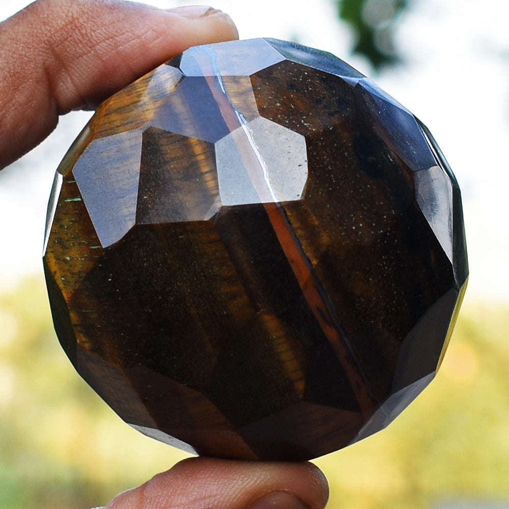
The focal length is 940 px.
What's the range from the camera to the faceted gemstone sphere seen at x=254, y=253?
Relative to the camera, the faceted gemstone sphere seen at x=254, y=253 sits at a depth of 12.8 centimetres.
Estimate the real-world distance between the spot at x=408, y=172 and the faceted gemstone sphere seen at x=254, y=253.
As the crow flies, the spot at x=408, y=172 to the faceted gemstone sphere seen at x=254, y=253 is 2.7 centimetres.
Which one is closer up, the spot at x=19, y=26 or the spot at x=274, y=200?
Measured from the camera, the closer of the spot at x=19, y=26 and the spot at x=274, y=200 is the spot at x=274, y=200.
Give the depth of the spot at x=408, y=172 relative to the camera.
The z-distance from the camera to the spot at x=408, y=172 is 13.7 centimetres.
